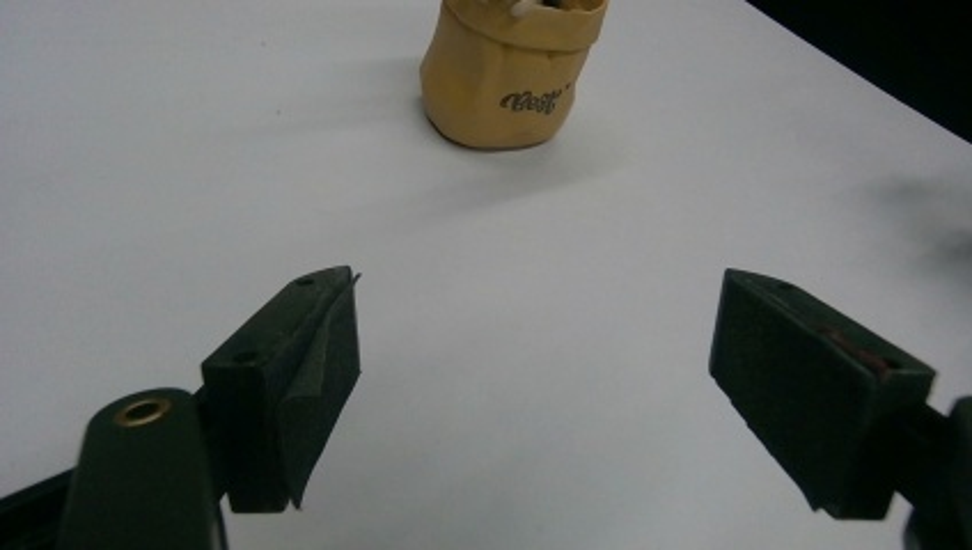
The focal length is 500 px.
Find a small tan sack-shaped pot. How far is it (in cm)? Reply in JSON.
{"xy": [505, 60], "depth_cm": 23.0}
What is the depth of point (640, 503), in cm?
16.9
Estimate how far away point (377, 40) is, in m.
0.319
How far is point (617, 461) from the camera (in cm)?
17.6
